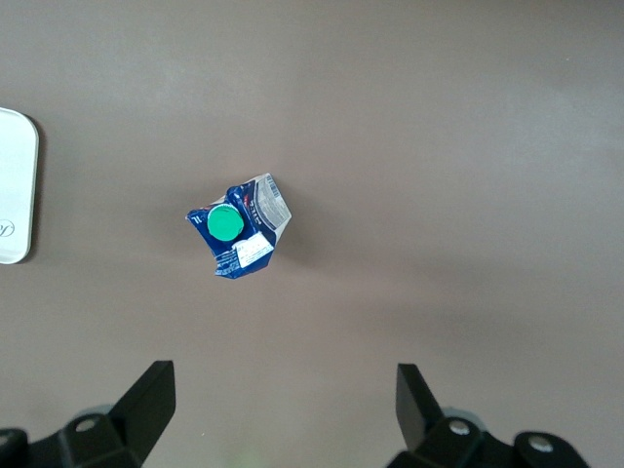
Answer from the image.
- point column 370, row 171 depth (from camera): 52.8 cm
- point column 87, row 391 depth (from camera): 60.5 cm
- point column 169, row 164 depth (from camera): 52.9 cm
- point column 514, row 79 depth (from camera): 50.0 cm
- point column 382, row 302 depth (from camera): 56.8 cm
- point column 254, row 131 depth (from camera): 51.8 cm
